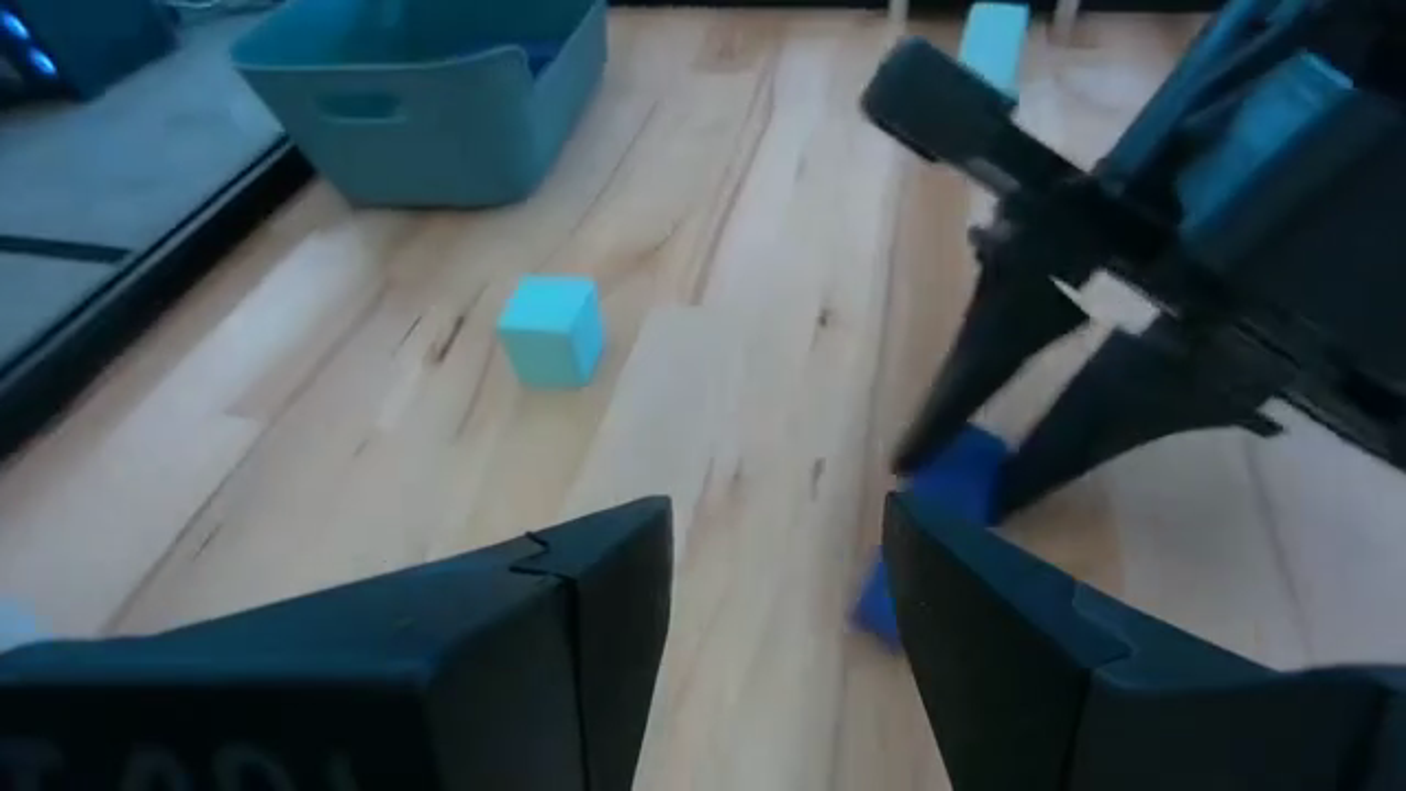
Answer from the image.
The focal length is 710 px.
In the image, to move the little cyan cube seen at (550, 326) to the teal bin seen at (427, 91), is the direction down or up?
up
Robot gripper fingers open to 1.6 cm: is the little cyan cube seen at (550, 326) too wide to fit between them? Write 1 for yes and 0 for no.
1
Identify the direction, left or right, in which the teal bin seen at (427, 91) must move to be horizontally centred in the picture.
right
